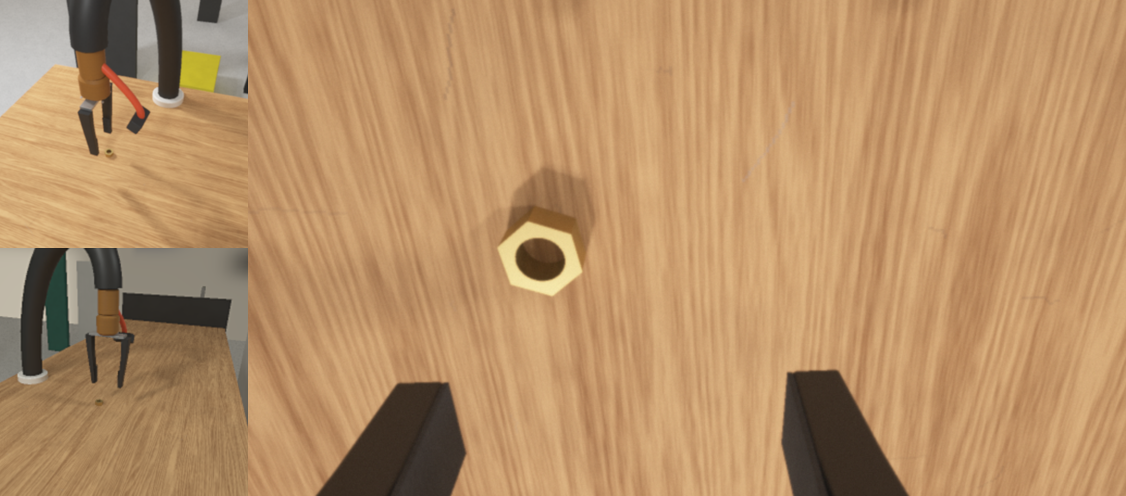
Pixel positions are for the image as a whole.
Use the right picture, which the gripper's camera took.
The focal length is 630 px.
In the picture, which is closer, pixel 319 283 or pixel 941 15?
pixel 941 15

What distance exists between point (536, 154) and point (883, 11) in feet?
0.294

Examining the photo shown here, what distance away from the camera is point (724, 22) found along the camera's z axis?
0.145 meters

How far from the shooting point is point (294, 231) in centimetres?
16.6

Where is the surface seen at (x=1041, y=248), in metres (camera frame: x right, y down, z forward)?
(0.099, 0.000, 0.176)

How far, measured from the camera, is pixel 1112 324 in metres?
0.189

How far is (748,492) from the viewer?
0.217 m

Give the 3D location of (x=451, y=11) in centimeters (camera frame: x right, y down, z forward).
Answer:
(-5.3, -5.4, 14.2)

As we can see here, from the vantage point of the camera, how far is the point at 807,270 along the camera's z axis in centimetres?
17.7

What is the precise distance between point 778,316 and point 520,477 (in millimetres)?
105

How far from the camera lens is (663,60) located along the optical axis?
14.9 cm

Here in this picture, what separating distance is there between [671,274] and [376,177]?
8.1 cm

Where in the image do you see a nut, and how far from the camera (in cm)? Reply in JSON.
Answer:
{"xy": [535, 269], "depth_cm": 16.9}

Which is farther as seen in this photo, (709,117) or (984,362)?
(984,362)

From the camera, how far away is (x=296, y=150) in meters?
0.156

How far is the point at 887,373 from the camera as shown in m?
0.195

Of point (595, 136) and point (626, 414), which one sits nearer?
point (595, 136)

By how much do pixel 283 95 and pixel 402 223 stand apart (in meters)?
0.040
